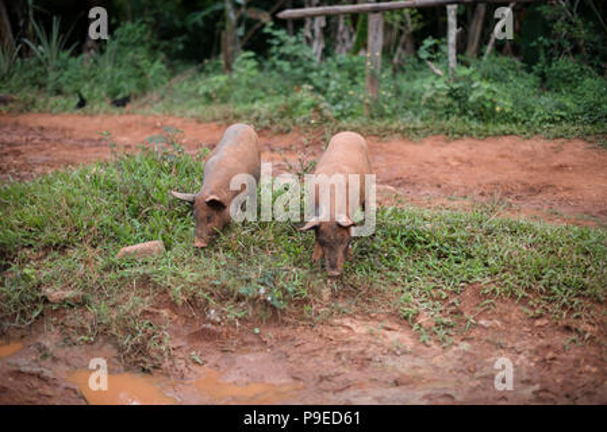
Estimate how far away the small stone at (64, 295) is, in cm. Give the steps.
Endpoints: (41, 294), (82, 297)
Real size ~ 32.1 cm
Size in pixels = sqrt((82 - 41)**2 + (297 - 294)**2) = 41 px
Focal length ~ 560 px
Depth = focal length * real size / size in pixels = 560 * 32.1 / 41 = 438.4 cm
